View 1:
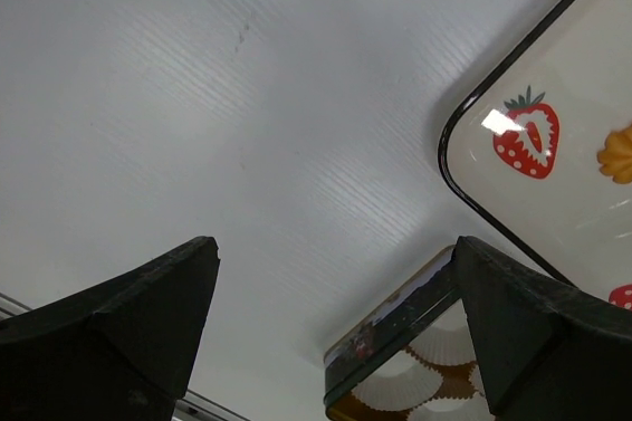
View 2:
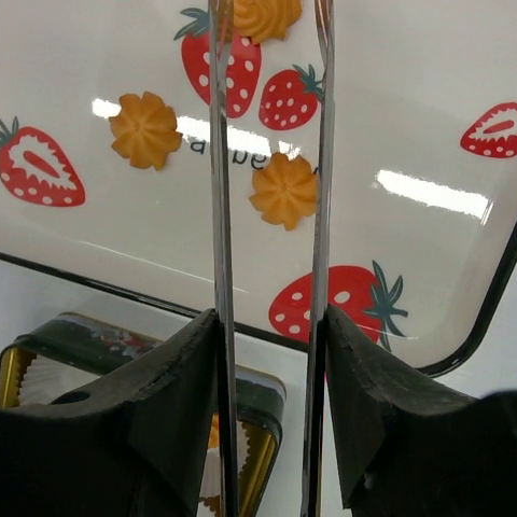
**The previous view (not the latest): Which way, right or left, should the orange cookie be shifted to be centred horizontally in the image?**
Left.

